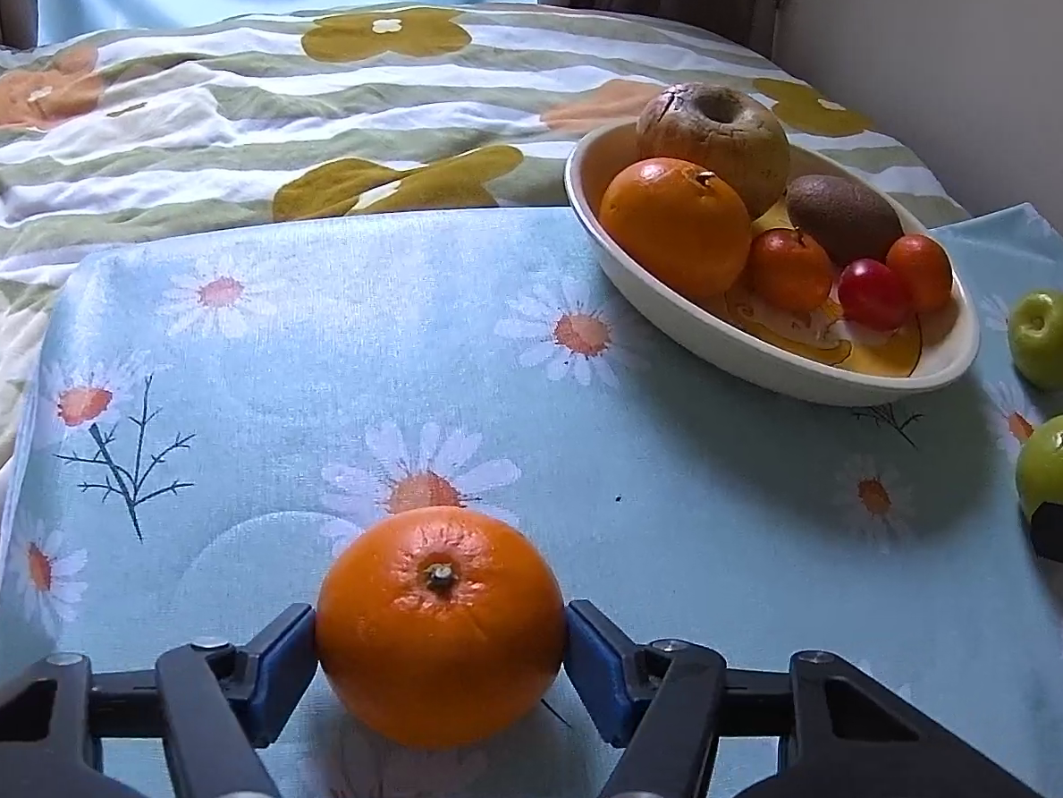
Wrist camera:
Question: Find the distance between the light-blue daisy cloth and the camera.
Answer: 8.7 inches

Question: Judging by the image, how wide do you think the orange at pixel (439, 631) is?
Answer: 2.0 inches

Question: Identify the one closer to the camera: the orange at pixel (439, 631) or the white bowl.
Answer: the orange

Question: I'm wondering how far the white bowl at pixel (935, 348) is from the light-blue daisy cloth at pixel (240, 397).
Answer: 11.4 inches

